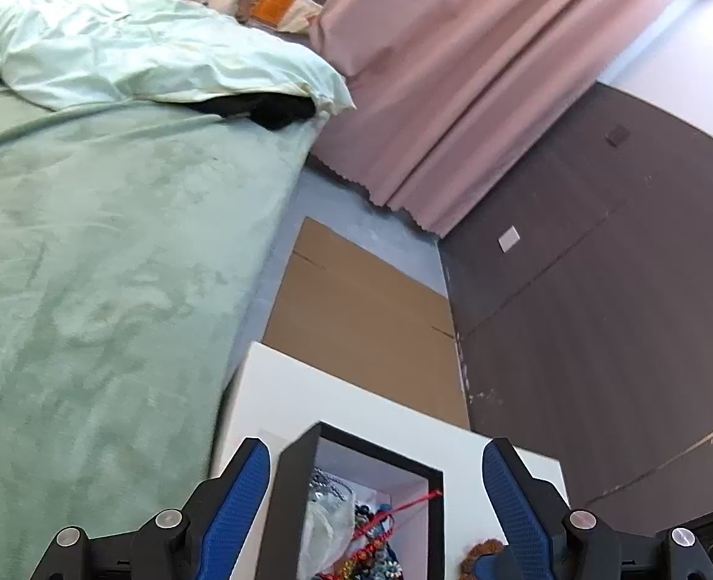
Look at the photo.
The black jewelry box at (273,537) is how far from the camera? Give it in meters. 0.176 meters.
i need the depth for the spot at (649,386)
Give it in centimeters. 62.2 centimeters.
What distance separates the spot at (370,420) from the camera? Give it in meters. 0.307 meters.
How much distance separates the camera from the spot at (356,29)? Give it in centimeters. 111.4 centimeters.
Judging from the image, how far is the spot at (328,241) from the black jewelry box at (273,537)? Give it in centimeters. 116.4 centimeters.
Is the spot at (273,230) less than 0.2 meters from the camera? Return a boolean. False
